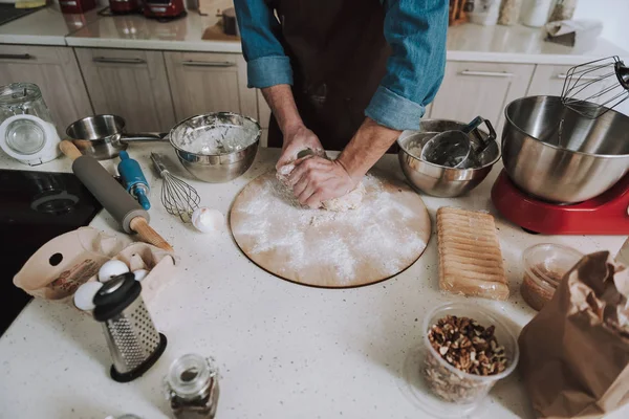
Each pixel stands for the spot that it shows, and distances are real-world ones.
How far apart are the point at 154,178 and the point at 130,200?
188mm

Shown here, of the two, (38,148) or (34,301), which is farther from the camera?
(38,148)

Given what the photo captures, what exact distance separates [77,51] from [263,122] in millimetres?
982

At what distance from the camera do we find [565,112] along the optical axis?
937 mm

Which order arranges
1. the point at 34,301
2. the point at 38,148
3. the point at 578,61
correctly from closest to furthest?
the point at 34,301 < the point at 38,148 < the point at 578,61

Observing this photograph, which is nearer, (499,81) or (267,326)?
(267,326)

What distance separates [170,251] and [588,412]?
715 millimetres

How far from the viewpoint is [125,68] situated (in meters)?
2.08

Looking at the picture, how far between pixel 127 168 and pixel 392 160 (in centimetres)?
71

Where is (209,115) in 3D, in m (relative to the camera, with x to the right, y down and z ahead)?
(-0.30, -0.26, 1.14)

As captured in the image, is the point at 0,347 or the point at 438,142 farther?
the point at 438,142

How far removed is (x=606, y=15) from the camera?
7.33 feet

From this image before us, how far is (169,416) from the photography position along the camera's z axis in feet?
1.92

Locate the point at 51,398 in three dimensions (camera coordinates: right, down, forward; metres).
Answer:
(-0.39, 0.28, 0.60)

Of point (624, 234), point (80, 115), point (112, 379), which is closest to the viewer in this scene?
point (112, 379)

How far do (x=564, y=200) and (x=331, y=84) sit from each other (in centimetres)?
72

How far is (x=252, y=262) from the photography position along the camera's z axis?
2.74ft

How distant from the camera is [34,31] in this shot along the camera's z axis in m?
2.00

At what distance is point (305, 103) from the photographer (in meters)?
1.31

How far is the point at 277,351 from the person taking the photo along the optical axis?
0.67 m

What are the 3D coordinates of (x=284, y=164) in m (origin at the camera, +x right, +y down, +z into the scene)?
(-0.07, -0.11, 1.01)

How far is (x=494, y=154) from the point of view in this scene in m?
1.04

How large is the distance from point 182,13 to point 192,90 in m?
0.48
